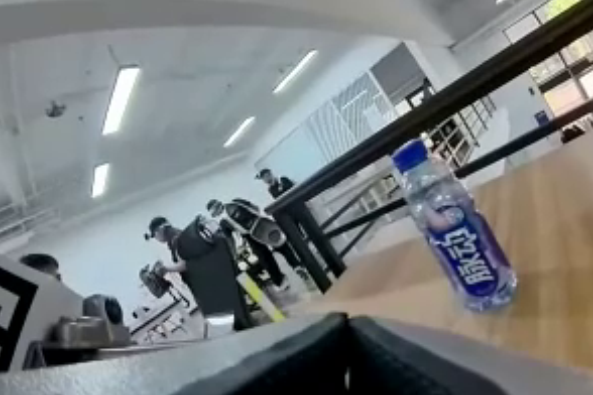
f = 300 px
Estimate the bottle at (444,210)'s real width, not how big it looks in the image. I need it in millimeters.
62
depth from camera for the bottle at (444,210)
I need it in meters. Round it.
0.30
